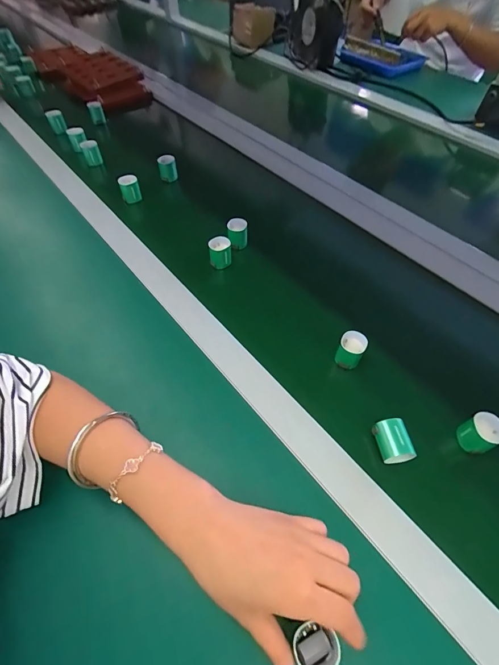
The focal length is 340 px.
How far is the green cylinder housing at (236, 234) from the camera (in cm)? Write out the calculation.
Opposite edges: (237, 217), (237, 250)
Real span: about 4.9 cm
Apparent span = 250 - 217 = 33 px
Distance from the camera = focal length * real span / apparent span = 340 * 4.9 / 33 = 50.5 cm
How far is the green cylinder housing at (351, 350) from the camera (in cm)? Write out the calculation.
Opposite edges: (359, 331), (341, 367)
Real span: about 4.7 cm
Apparent span = sqrt((359 - 341)^2 + (367 - 331)^2) = 40 px
Distance from the camera = focal length * real span / apparent span = 340 * 4.7 / 40 = 40.0 cm
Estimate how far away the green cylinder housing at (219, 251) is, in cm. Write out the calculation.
Opposite edges: (219, 236), (219, 270)
Real span: about 4.9 cm
Apparent span = 270 - 236 = 34 px
Distance from the camera = focal length * real span / apparent span = 340 * 4.9 / 34 = 49.0 cm
